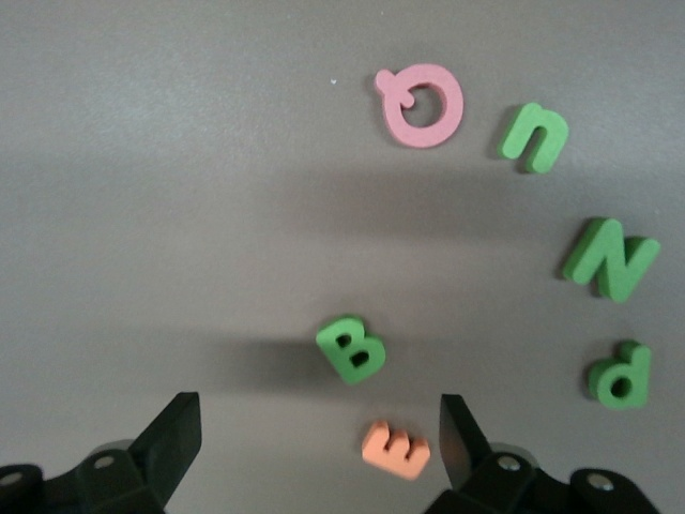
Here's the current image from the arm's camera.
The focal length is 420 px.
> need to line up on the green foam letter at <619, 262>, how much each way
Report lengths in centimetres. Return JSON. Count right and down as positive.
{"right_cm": 13.3, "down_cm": -6.0}
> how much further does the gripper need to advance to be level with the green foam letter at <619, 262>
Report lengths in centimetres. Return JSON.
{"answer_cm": 2.6}
